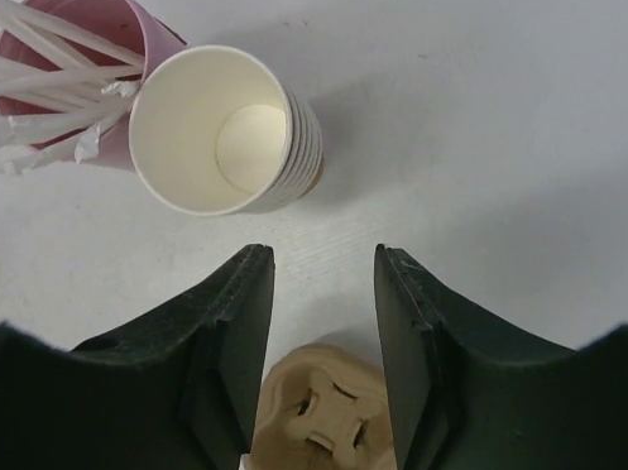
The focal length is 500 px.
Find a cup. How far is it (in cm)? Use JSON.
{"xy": [224, 142], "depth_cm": 32.7}
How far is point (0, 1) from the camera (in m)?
0.279
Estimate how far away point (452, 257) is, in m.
0.387
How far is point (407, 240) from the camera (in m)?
0.393
